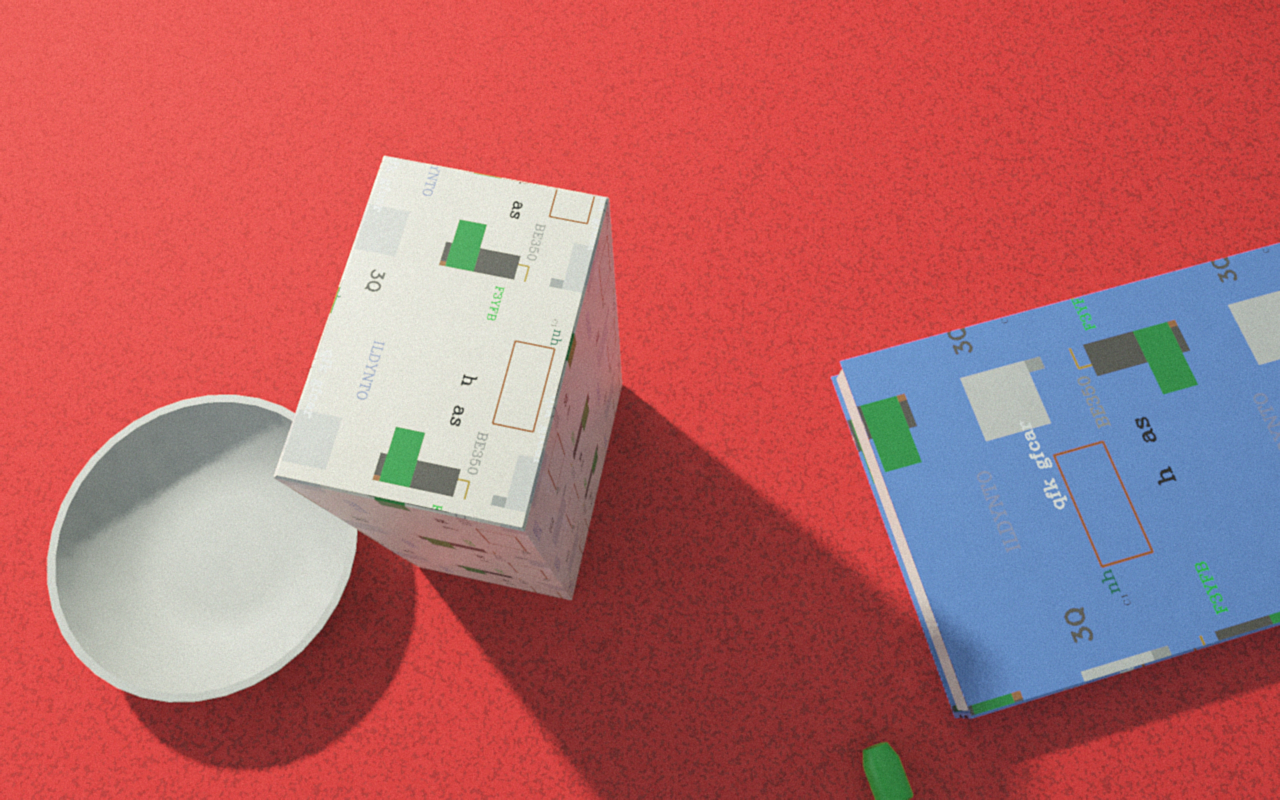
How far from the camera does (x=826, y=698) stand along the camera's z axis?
1.227ft

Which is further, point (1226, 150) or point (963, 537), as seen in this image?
point (1226, 150)

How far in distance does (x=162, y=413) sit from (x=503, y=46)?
0.240 m

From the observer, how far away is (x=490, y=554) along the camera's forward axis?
29.6cm

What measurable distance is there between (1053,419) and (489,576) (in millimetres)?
239

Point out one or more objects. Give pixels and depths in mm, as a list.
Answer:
- box (466, 377): 247 mm

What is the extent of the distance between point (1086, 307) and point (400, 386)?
0.302 meters

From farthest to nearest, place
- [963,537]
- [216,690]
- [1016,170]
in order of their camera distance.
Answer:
[1016,170], [963,537], [216,690]

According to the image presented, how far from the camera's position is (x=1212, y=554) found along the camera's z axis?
370mm

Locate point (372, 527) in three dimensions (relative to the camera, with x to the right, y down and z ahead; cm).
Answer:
(-8.4, 4.0, 29.5)

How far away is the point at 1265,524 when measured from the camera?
0.374 m

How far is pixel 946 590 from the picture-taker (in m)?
0.366

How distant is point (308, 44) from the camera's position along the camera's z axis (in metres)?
0.473

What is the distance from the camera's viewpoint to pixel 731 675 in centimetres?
37.7

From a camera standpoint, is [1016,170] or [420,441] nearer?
[420,441]

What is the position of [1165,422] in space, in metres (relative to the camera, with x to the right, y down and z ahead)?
(0.217, 0.009, 0.387)

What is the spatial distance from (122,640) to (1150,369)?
43.2cm

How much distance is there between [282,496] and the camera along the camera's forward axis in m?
0.397
